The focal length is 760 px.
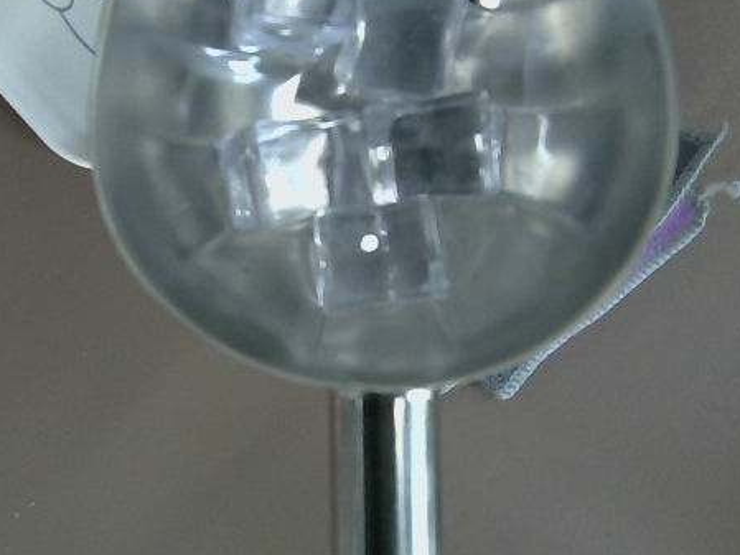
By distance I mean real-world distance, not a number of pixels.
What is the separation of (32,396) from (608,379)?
0.783 ft

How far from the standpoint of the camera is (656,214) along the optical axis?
0.937ft

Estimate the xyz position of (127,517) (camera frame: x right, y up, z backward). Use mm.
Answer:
(-103, -102, -315)

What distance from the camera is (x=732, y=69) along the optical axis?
1.023 feet

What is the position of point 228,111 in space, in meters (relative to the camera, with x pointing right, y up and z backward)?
(-0.031, 0.037, -0.167)

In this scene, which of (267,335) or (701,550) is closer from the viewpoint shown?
(267,335)

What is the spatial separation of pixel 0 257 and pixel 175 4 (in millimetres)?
189

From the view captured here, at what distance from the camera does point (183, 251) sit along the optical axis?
16.1cm

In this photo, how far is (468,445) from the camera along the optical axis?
0.31 m

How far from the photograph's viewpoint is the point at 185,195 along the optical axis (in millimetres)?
165

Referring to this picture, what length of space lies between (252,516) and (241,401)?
0.05 m

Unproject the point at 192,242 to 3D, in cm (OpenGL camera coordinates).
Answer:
(-3.8, 0.7, -16.1)

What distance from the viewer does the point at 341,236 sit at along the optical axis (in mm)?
158

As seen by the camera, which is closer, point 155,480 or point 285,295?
point 285,295

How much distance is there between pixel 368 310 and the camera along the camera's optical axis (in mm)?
153

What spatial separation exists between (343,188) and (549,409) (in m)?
0.19

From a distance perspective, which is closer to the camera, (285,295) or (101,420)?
(285,295)

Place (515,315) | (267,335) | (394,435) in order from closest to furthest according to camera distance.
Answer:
1. (394,435)
2. (267,335)
3. (515,315)

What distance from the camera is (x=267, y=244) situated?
15.9 centimetres

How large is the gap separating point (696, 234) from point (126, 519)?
262mm

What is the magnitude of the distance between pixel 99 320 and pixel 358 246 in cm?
19.1

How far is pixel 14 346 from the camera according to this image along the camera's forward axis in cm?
31.1

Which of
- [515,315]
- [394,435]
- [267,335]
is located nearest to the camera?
[394,435]
